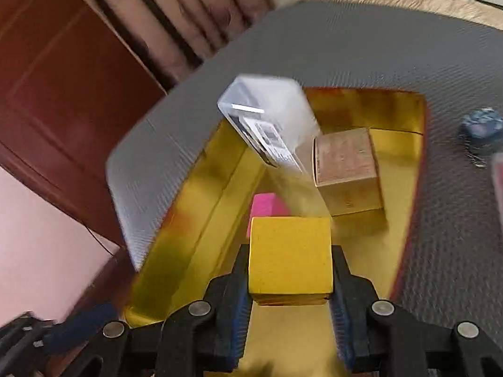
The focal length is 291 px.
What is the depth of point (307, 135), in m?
0.215
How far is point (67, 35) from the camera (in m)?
0.554
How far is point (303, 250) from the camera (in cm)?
11.0
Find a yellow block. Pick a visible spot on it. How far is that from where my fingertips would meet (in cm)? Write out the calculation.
Where the fingertips would meet: at (293, 262), depth ≈ 12.9 cm
Yellow block: at (290, 259), depth ≈ 10.8 cm
Ahead = object depth - fingertip depth = 10.8 - 12.9 = -2.1 cm
Right of the fingertips ≈ -0.1 cm
Down from the fingertips ≈ -0.7 cm
Straight-line distance = sqrt(ahead^2 + right^2 + down^2) = sqrt((-2.1)^2 + (-0.1)^2 + (-0.7)^2) = 2.2 cm
